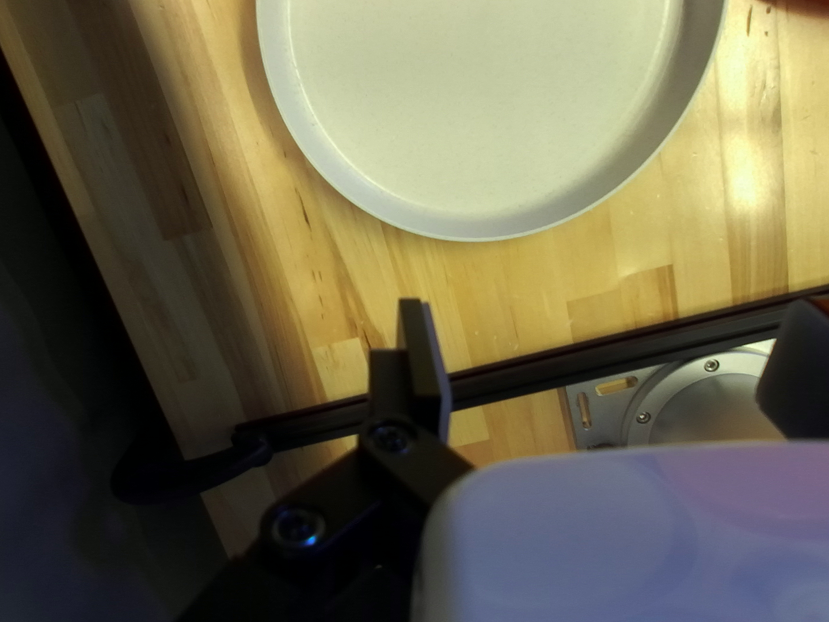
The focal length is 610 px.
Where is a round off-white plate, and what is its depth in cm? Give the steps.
Position in the image: (478, 111)
Edges: (284, 120), (679, 120)
Apparent size = 679 - 284 = 395 px
Real size ≈ 22.4 cm
Depth = focal length × real size / apparent size = 610 × 22.4 / 395 = 34.6 cm
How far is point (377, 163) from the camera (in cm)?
37.2
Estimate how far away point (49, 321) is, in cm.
50.0
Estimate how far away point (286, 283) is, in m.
0.408
